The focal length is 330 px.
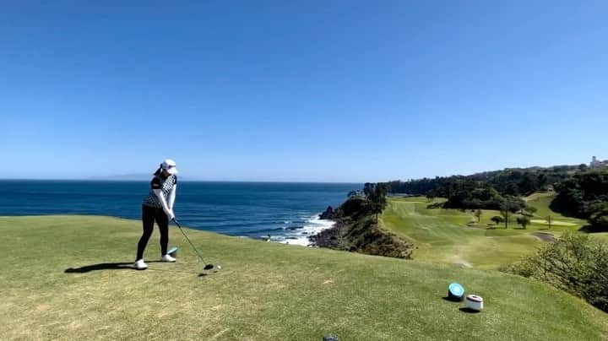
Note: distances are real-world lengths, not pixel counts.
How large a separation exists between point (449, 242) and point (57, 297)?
42138 millimetres

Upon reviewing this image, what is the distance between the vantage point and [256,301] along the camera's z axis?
17.8 ft

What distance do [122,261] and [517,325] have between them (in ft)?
27.4

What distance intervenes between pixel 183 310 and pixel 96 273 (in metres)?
3.19

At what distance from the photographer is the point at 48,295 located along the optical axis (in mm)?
5668

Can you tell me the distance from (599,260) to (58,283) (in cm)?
1241

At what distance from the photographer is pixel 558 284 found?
8297 millimetres

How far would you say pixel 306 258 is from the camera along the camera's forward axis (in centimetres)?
866

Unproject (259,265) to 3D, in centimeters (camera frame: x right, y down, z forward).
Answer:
(-104, 224, 784)

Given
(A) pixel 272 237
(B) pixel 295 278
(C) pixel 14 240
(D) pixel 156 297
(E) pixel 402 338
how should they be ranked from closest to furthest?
(E) pixel 402 338
(D) pixel 156 297
(B) pixel 295 278
(C) pixel 14 240
(A) pixel 272 237

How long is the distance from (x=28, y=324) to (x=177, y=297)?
77.4 inches

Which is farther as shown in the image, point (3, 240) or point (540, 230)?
point (540, 230)

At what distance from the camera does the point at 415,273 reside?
7.36 metres

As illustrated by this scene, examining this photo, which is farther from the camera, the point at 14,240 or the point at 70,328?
the point at 14,240

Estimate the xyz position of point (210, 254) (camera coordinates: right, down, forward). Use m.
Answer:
(-2.58, 2.32, 9.20)

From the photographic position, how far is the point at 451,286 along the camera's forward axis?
591 centimetres

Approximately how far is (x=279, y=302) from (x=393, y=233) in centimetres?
4763

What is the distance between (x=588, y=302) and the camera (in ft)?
23.6

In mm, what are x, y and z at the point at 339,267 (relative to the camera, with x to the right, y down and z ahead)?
(844, 2274, 7832)

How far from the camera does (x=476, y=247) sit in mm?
35719

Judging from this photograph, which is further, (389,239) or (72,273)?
(389,239)

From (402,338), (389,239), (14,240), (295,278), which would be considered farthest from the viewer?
(389,239)

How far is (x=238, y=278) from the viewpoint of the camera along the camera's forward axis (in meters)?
6.73
